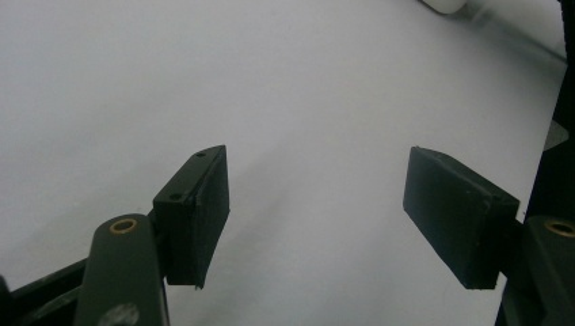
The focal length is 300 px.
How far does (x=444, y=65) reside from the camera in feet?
0.909

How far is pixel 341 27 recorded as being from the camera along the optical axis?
26.2cm

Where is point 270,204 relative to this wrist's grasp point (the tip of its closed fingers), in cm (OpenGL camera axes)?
(-2.0, -2.1, -5.5)

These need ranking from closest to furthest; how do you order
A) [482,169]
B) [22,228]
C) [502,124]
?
[22,228], [482,169], [502,124]

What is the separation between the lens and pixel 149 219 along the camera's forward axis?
0.073 m

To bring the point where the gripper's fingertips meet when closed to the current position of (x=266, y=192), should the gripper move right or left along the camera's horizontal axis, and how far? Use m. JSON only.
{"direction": "left", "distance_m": 0.022}

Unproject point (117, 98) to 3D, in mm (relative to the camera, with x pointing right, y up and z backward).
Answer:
(-100, 38, -172)

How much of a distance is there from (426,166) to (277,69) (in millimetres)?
148

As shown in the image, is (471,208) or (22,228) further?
(22,228)

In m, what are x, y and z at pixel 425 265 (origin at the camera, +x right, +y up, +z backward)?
(0.082, -0.061, -0.174)

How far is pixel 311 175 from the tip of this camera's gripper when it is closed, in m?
0.071

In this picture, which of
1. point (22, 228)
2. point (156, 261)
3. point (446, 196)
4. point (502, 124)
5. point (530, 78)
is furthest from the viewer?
point (530, 78)

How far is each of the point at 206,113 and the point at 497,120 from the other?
0.818ft

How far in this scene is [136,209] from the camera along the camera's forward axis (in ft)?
0.479

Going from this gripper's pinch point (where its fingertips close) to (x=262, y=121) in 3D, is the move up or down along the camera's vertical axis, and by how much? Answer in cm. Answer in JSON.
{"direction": "up", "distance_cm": 2.9}

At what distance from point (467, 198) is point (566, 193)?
25.9 cm

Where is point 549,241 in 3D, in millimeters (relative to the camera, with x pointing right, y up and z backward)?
(56, -17, -63)

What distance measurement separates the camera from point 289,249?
0.157 meters

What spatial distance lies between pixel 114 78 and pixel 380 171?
17.8 cm

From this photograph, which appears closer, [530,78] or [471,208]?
[471,208]

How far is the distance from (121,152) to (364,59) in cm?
19.9

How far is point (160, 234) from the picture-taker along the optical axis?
0.072 metres

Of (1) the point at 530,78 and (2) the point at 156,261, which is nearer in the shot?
(2) the point at 156,261

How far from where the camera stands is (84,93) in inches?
6.62

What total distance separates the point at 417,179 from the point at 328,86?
13.3 cm

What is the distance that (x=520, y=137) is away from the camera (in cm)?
25.7

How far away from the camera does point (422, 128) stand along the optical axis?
0.229m
